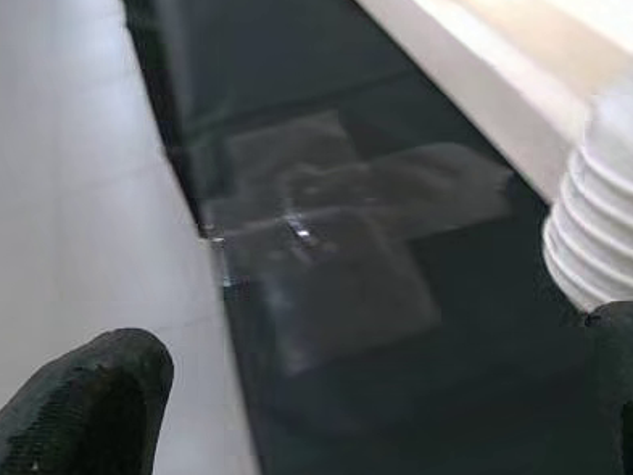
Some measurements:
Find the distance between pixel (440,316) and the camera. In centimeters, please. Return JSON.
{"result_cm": 21}
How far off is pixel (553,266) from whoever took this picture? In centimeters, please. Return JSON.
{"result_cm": 20}
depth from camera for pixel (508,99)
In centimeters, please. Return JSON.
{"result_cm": 26}
